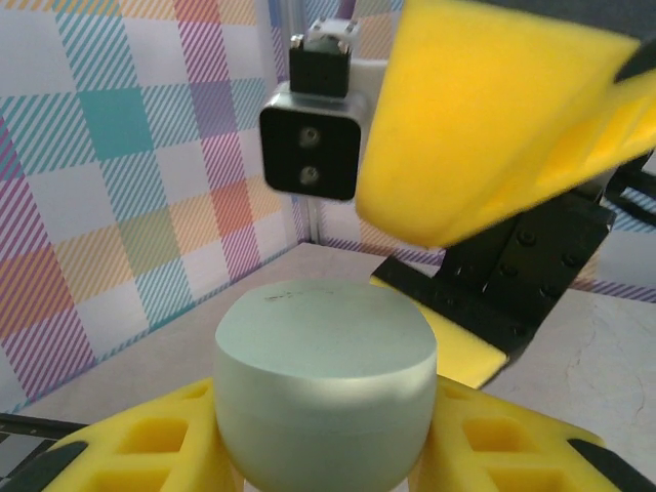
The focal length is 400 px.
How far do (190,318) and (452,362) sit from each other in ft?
1.846

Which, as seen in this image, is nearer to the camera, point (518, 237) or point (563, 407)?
point (518, 237)

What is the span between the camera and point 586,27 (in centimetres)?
5.2

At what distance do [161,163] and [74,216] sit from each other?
0.151 meters

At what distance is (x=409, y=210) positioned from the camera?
0.208 feet

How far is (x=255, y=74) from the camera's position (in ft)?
2.475

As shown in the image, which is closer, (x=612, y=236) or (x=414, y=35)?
(x=414, y=35)

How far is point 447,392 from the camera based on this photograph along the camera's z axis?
7.5 cm

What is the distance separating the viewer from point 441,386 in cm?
7.6

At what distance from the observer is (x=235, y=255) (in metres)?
0.767

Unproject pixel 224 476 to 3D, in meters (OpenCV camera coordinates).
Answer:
(-0.017, 0.039, 0.068)

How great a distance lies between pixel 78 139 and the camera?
51.5 centimetres

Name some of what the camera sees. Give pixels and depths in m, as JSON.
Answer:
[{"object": "charging case", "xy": [323, 379], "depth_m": 0.053}]

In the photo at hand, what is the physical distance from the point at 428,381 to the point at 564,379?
0.466m

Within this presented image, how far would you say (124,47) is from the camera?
1.800 ft

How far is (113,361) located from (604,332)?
2.115ft

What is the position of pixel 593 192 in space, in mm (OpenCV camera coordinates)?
(84, -17, 124)

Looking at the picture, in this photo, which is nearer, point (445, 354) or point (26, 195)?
point (445, 354)
